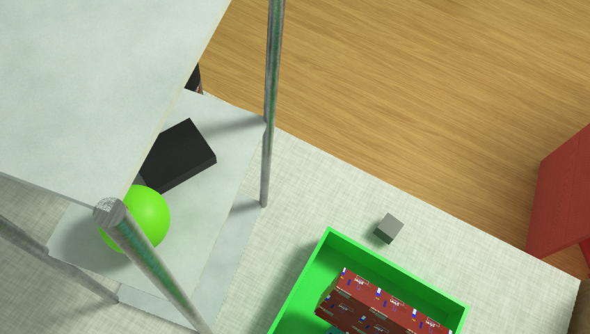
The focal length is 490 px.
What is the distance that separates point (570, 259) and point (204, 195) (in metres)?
1.43

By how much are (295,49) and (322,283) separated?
1.16 m

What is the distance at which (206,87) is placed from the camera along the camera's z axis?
1723 millimetres

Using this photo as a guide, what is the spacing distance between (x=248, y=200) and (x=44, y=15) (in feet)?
2.10

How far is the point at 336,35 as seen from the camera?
6.118 feet

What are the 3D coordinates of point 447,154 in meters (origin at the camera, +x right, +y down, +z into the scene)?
(0.526, -0.042, 1.693)

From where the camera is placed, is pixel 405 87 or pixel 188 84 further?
pixel 405 87

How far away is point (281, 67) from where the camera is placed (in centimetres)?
178.3

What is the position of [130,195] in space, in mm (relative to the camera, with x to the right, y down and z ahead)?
(-165, 28, 493)

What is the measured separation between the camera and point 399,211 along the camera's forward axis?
92.2 cm

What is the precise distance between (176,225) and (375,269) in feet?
1.40

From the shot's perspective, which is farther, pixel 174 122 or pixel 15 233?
pixel 174 122

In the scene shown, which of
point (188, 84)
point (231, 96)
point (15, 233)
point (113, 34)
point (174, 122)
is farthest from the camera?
point (231, 96)

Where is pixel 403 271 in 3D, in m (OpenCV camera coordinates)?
(0.176, 0.170, 0.799)

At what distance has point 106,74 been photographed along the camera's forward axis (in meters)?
0.27

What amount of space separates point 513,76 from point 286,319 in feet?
4.78

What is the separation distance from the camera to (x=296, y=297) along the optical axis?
839 millimetres

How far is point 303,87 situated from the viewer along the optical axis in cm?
175.6

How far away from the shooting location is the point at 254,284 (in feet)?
2.77

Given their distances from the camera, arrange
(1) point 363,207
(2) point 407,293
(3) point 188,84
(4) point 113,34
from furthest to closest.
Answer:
(1) point 363,207 → (2) point 407,293 → (3) point 188,84 → (4) point 113,34

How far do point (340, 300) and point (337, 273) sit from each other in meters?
0.15

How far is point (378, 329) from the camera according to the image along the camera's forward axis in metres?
0.72

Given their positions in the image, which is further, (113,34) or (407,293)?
(407,293)
